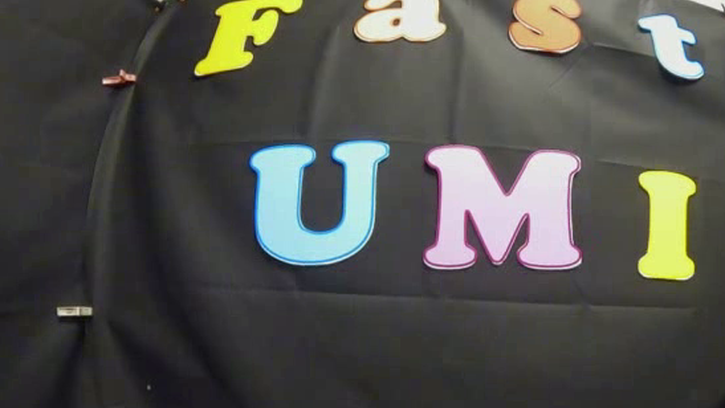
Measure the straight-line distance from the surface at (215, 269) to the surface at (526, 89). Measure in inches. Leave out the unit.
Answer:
36.6
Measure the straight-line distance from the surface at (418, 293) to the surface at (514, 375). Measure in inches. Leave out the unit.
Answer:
11.8
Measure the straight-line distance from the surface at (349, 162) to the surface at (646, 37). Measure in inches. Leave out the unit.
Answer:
38.9
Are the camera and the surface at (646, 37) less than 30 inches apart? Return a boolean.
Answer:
False
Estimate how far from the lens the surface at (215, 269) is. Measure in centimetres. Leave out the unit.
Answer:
102.2
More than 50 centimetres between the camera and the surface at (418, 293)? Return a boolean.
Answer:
True
